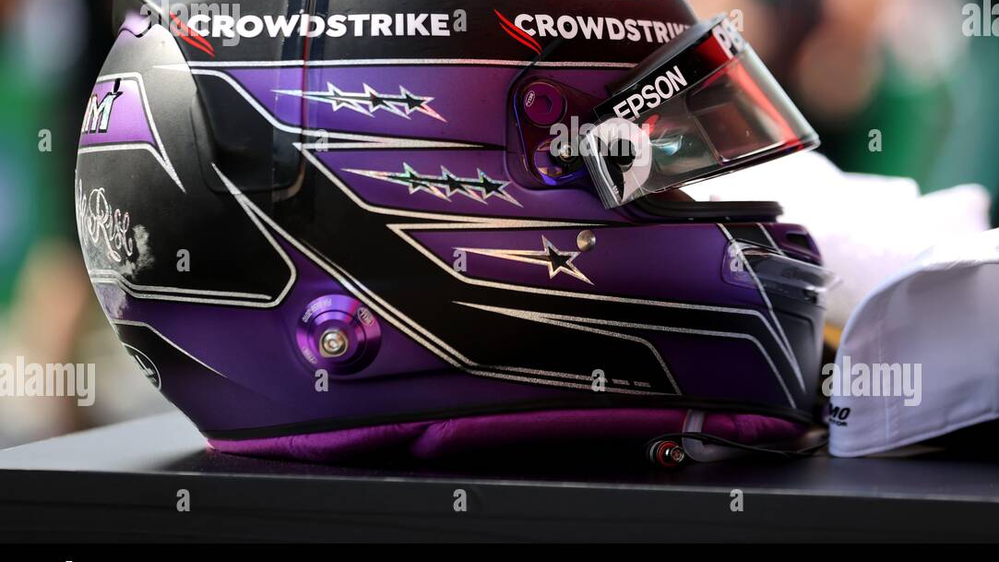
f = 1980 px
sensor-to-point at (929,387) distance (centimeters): 90
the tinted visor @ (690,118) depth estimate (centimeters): 88
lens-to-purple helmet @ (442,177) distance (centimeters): 85
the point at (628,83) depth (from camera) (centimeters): 88
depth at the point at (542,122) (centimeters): 86
